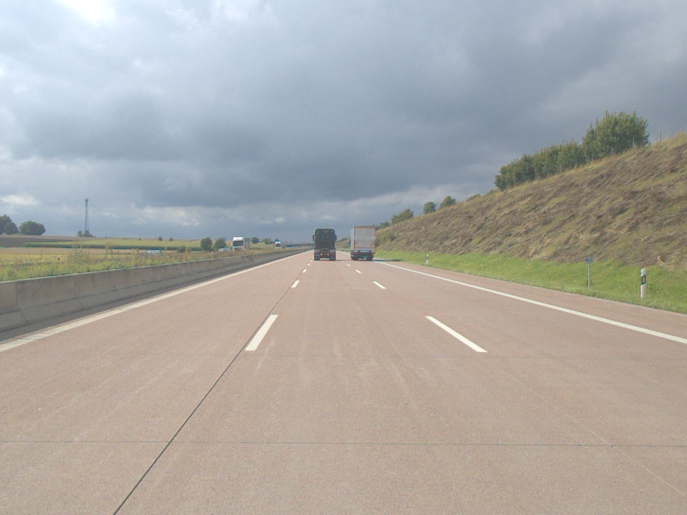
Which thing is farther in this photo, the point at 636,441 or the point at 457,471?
the point at 636,441

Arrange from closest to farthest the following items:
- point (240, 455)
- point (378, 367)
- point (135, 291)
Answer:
point (240, 455), point (378, 367), point (135, 291)

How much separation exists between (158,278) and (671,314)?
16798 millimetres

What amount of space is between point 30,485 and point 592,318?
1452 cm

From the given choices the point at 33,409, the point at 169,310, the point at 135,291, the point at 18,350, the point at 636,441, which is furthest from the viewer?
the point at 135,291

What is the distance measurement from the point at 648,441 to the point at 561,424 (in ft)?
2.41

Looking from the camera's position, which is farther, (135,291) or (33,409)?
(135,291)

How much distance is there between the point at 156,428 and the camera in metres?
6.56

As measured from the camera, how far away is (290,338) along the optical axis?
13.1m

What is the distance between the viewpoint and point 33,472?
5.29 metres

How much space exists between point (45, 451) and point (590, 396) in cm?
535

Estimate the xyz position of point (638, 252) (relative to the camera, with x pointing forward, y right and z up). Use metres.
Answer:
(36.47, 13.79, 0.22)

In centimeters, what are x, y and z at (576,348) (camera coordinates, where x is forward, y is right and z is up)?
(1210, 362, -135)

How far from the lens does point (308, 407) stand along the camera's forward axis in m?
7.48

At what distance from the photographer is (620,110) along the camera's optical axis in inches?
3061

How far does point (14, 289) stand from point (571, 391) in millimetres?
10655

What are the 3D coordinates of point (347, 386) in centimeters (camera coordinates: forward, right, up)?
(867, 4, -137)

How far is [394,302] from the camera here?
21.9 metres

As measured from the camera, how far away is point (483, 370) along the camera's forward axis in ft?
32.2

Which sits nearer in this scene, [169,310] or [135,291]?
[169,310]

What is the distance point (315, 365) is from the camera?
1006cm

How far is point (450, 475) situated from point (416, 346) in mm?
6845

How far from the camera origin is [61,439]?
20.2 feet
